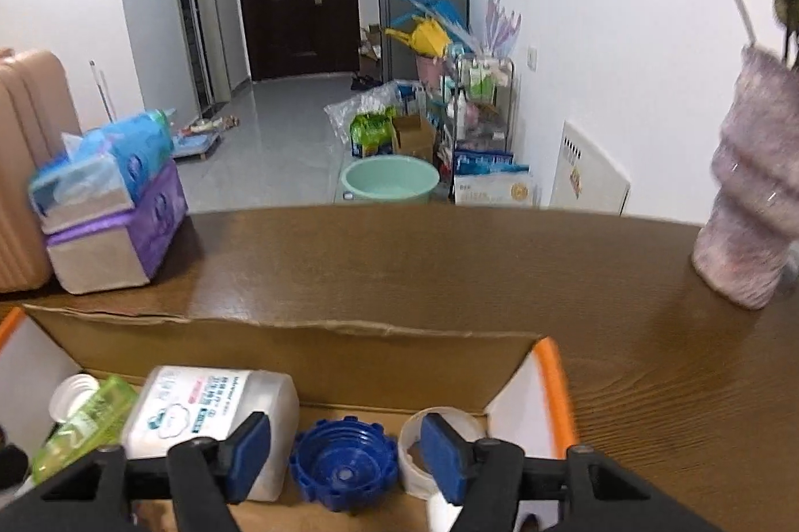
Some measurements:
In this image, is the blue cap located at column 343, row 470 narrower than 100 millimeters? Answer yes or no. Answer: yes
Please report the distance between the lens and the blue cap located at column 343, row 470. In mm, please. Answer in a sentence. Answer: The blue cap located at column 343, row 470 appears at a camera distance of 210 millimeters.
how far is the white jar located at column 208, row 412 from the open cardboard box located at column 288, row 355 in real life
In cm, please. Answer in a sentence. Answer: In the real scene, the open cardboard box located at column 288, row 355 and the white jar located at column 208, row 412 are separated by 5.3 centimeters, point to point.
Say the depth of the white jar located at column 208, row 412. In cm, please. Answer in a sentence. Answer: In camera coordinates, the white jar located at column 208, row 412 has a depth of 20.4 centimeters.
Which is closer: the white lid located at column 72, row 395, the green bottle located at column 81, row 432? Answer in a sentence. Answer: Of the white lid located at column 72, row 395 and the green bottle located at column 81, row 432, nearest the camera position is the green bottle.
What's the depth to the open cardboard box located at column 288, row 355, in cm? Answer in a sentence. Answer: The camera sees the open cardboard box located at column 288, row 355 at a depth of 22.7 centimeters.
